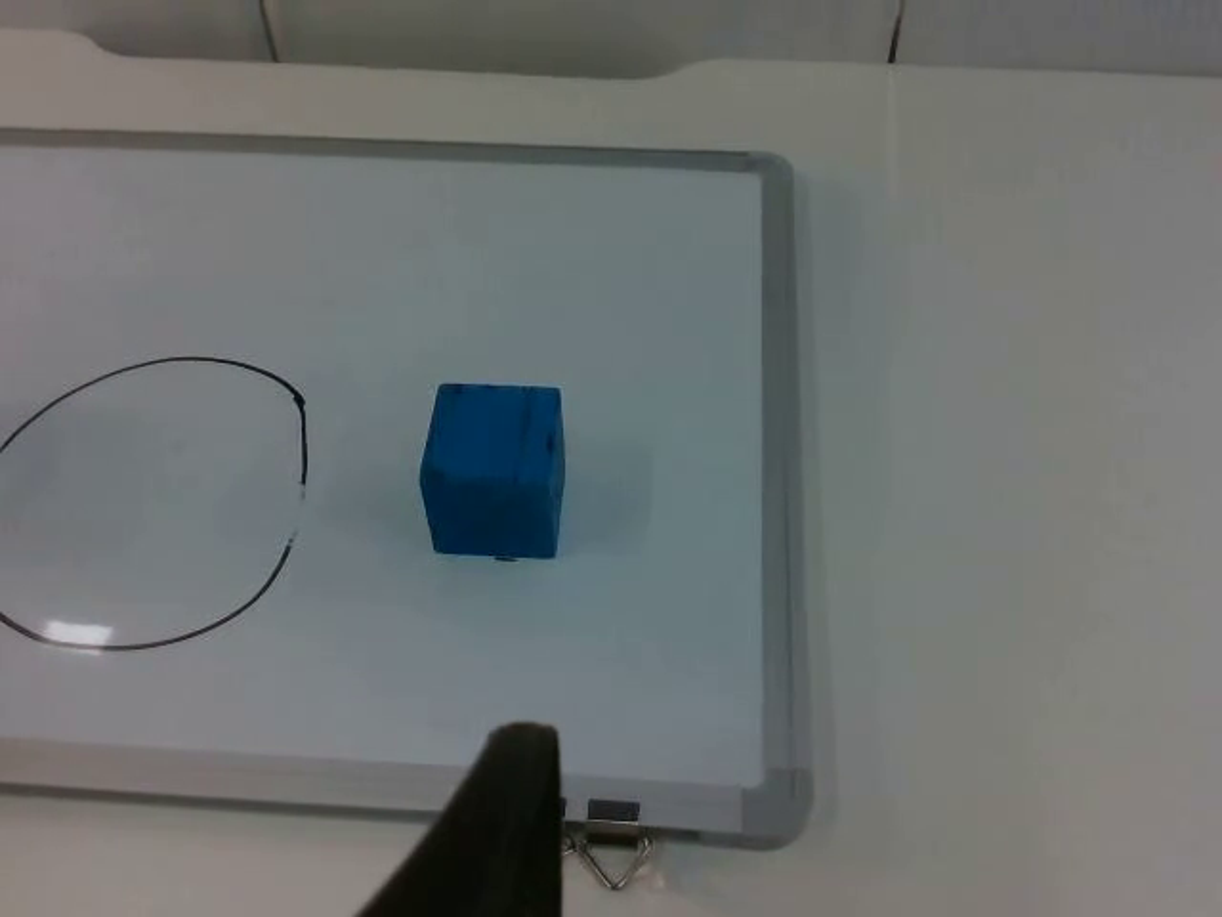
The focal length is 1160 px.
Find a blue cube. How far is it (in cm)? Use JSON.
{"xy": [493, 449], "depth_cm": 44.1}
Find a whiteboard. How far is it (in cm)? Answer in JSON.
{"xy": [235, 319], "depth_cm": 57.0}
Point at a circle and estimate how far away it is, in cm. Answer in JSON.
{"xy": [155, 486], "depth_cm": 50.3}
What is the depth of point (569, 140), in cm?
67.3
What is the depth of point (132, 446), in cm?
51.8
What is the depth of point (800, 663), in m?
0.44
